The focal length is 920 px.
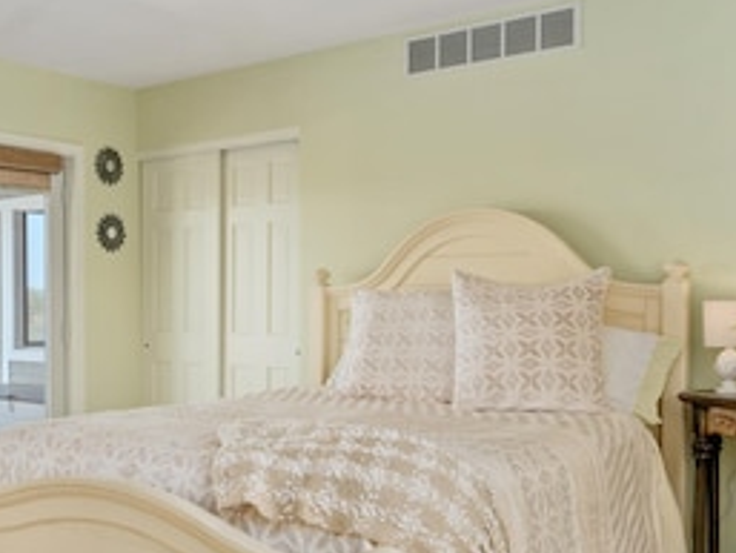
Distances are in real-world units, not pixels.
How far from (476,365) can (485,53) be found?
158 centimetres

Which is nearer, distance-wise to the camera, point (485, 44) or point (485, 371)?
point (485, 371)

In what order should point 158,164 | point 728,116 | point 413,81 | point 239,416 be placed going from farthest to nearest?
1. point 158,164
2. point 413,81
3. point 728,116
4. point 239,416

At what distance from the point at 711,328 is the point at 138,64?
3.14m

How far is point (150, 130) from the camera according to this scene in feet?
18.1

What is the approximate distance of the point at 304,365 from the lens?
4.84m

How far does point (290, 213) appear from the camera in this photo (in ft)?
16.6

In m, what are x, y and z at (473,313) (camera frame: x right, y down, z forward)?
(0.39, 0.15, 3.73)

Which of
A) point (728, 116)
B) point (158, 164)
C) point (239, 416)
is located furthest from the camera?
point (158, 164)

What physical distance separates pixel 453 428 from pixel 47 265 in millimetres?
2991

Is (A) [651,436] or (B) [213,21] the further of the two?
(B) [213,21]

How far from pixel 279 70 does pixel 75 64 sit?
1.11m

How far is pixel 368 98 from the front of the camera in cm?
474

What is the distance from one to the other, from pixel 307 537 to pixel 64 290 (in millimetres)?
3457

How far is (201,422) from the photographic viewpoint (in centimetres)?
300

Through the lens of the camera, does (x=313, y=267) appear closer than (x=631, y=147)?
No

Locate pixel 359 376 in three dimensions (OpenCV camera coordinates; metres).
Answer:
(-0.05, 0.42, 3.94)

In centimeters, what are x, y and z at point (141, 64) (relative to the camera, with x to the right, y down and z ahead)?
(-125, -117, 501)

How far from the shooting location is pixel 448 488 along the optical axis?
7.11 feet

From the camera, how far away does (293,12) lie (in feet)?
14.0

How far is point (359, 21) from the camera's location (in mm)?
4460

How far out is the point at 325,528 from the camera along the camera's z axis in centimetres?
208

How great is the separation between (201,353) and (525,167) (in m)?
2.10
